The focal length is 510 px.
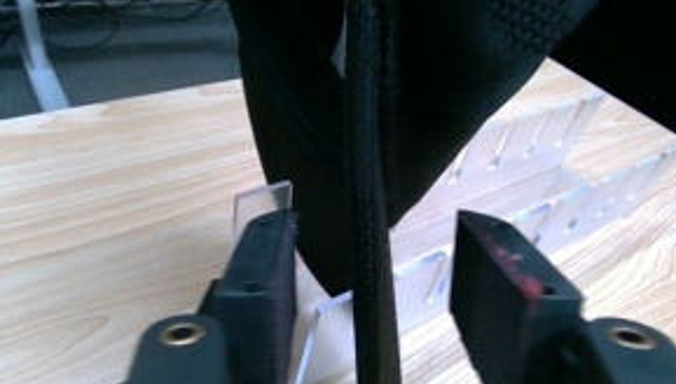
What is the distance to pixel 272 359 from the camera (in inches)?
2.97

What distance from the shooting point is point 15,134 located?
0.318 m

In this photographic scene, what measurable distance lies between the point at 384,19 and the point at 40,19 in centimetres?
195.1

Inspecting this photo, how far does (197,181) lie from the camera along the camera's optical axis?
0.318 meters

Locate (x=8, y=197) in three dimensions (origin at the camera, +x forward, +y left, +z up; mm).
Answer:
(278, 184, -3)

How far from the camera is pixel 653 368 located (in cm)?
6.3

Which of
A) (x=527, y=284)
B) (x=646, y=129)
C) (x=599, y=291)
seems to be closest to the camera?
(x=527, y=284)

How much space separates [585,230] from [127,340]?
288 mm

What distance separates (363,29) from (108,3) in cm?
203.6

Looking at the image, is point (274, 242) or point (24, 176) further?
point (24, 176)

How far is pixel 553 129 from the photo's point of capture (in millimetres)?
362

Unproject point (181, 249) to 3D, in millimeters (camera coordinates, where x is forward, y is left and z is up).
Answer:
(275, 86, -32)

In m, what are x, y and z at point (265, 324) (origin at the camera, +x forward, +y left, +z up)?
(0.074, 0.011, -0.020)

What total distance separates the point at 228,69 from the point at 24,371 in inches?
61.92

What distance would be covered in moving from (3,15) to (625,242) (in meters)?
1.931

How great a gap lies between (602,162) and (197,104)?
1.095ft

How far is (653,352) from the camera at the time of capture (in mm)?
66

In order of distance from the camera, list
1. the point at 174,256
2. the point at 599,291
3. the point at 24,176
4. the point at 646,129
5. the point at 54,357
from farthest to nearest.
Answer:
the point at 646,129 → the point at 599,291 → the point at 24,176 → the point at 174,256 → the point at 54,357

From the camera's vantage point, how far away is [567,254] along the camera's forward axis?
334 mm

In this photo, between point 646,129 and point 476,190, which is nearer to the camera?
point 476,190

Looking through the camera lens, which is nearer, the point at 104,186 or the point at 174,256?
the point at 174,256

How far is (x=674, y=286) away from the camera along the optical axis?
0.332m

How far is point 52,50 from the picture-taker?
5.129 feet
